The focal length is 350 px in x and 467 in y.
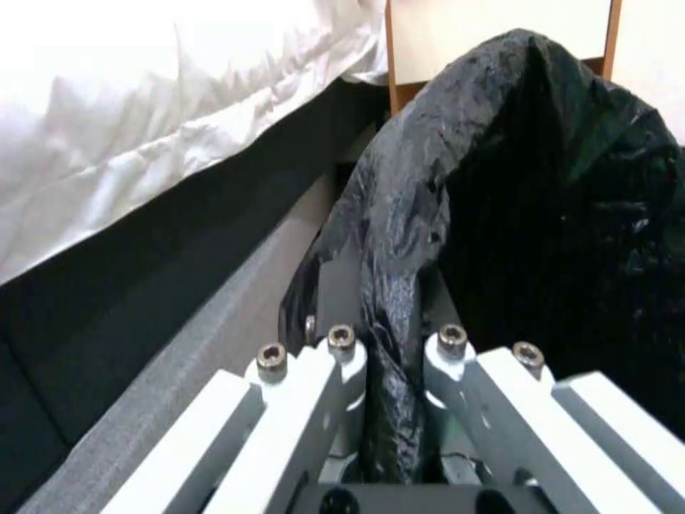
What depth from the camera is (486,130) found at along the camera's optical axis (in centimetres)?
13.2

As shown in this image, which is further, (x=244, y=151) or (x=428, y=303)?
(x=244, y=151)

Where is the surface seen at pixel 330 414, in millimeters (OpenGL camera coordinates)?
(-3, -29, -84)

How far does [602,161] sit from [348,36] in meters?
0.458

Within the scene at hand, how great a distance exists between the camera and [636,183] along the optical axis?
16.9 centimetres

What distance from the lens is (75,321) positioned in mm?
262

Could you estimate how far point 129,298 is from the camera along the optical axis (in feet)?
0.988

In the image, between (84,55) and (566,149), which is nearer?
(566,149)

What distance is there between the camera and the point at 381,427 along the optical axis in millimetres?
96

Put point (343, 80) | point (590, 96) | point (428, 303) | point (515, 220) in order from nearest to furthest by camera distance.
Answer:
1. point (428, 303)
2. point (590, 96)
3. point (515, 220)
4. point (343, 80)

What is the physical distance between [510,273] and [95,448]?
0.318 metres

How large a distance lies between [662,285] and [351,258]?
0.168 metres

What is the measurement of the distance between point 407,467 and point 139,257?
11.54 inches

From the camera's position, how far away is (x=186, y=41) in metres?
0.291

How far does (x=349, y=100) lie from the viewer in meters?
0.730

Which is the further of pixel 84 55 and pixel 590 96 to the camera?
pixel 84 55

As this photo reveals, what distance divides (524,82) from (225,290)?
358 mm

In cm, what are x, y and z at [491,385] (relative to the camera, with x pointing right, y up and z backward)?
(3.3, -2.1, -7.6)

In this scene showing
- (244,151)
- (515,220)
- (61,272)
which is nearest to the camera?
(515,220)

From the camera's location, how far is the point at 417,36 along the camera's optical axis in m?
0.687

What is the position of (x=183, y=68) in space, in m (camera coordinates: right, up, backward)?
(-0.132, 0.118, -0.289)

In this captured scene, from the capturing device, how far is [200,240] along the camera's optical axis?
1.226 ft

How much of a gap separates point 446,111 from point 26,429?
30.6cm
